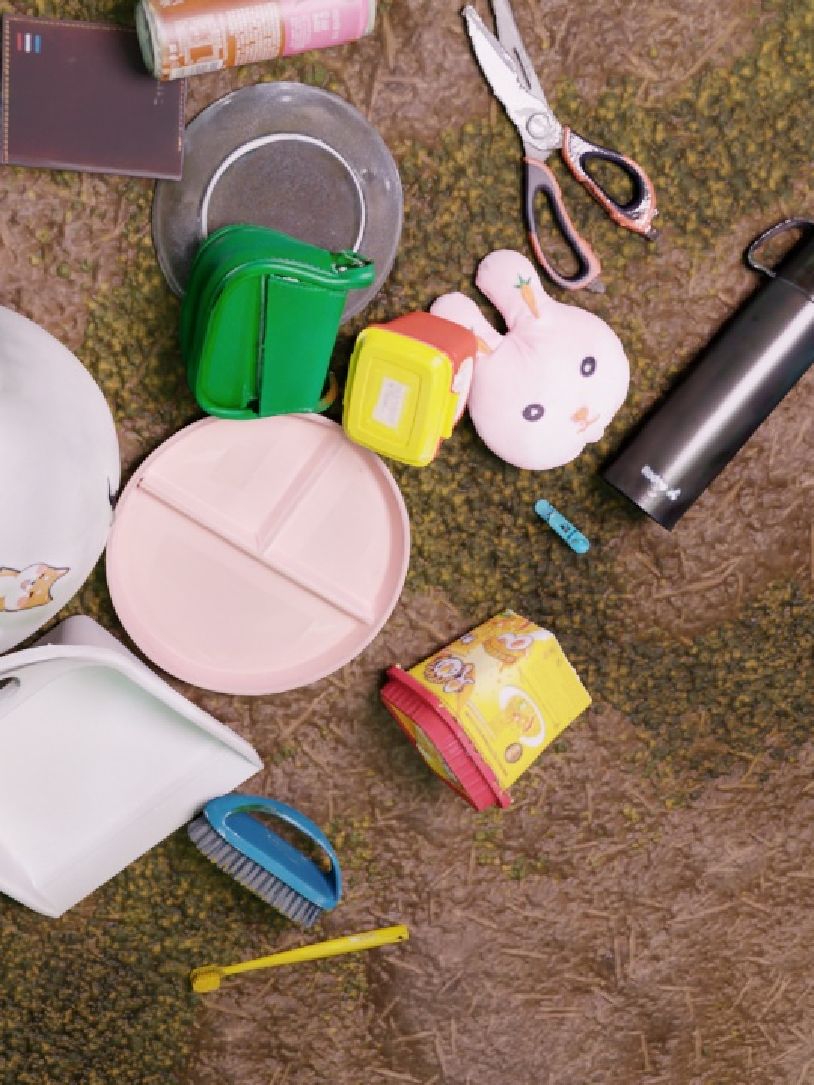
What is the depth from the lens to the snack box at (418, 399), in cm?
97.1
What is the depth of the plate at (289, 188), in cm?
95.6
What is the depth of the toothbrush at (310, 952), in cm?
117.8
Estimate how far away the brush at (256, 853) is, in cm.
111.4
